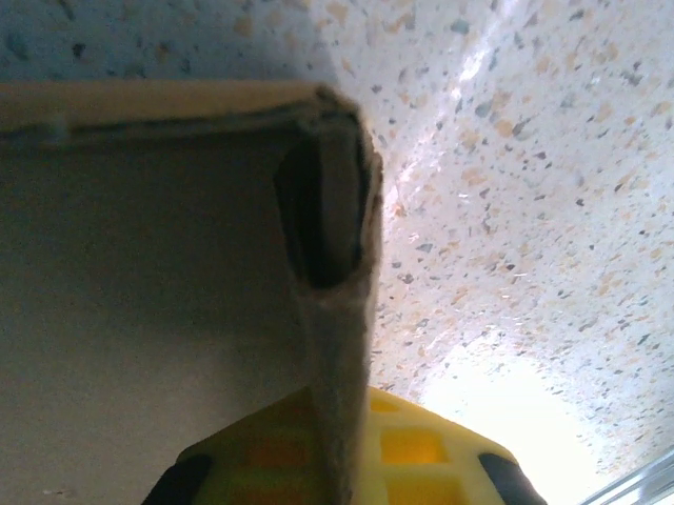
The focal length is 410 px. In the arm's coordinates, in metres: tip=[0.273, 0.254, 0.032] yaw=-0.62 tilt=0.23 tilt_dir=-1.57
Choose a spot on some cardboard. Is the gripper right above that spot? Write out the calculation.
Cardboard: pixel (191, 225)
Spot straight below the gripper: (333, 340)
Offset right in the image ≈ -0.027 m
Offset up in the image ≈ 0.040 m
Image right, in the arm's axes = (cos(yaw), sin(yaw)) = (cos(-0.62), sin(-0.62)) = (0.814, -0.581)
Image up, in the arm's axes = (-sin(yaw), cos(yaw)) = (0.581, 0.814)
Move = offset right · image right + offset up · image up = -0.027 · (0.814, -0.581) + 0.040 · (0.581, 0.814) = (0.001, 0.048) m
Target = tip + move = (0.273, 0.254) + (0.001, 0.048) = (0.274, 0.302) m
Distance to move = √(0.001² + 0.048²) = 0.048 m
Lined up (within 0.02 m)? 0.048 ≥ 0.02, so no
